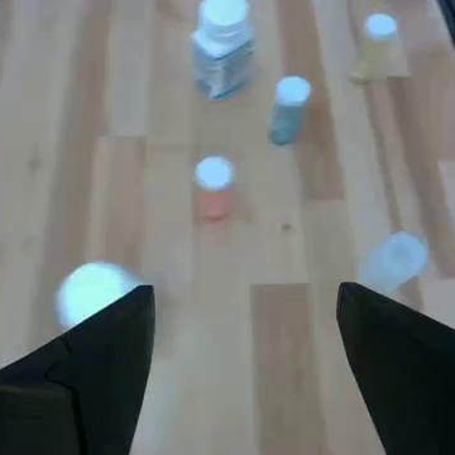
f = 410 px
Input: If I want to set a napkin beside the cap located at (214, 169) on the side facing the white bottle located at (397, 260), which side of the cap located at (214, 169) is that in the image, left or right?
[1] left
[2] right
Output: [2]
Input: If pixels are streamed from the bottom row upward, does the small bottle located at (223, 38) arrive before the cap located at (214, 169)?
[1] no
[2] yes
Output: [1]
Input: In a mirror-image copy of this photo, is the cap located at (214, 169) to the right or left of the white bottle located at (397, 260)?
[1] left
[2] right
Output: [2]
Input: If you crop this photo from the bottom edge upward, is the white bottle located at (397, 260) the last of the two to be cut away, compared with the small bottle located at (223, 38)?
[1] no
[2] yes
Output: [1]
